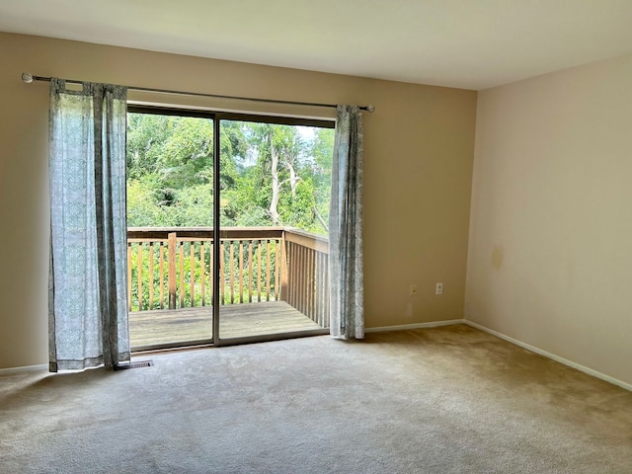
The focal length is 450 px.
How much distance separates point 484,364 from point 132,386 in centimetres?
257

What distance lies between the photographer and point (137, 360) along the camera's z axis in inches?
133

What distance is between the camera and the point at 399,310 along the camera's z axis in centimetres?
434

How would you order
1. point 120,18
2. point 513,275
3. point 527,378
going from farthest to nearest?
point 513,275
point 527,378
point 120,18

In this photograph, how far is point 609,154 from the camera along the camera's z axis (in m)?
3.19

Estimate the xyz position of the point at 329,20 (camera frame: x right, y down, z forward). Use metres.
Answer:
(0.08, -1.26, 2.60)

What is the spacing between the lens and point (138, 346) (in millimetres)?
3607

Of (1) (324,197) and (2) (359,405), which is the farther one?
(1) (324,197)

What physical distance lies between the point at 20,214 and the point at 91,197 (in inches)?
18.9

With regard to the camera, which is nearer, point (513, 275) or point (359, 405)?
point (359, 405)

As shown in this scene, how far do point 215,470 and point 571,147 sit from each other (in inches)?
131

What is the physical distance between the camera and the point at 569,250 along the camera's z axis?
138 inches

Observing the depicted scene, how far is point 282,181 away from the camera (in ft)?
12.7

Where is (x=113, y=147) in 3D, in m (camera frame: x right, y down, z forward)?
(-1.42, -0.62, 3.12)

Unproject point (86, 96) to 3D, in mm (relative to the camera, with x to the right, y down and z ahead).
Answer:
(-1564, -959, 3037)

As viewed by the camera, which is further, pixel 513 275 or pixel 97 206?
pixel 513 275

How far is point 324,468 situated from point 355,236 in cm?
212

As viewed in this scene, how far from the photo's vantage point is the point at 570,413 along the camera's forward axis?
271 cm

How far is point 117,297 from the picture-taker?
3205 millimetres

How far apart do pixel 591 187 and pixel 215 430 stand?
10.2 ft

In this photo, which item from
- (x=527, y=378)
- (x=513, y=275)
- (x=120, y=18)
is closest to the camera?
(x=120, y=18)

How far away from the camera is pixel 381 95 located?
404cm

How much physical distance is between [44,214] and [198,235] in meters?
1.11
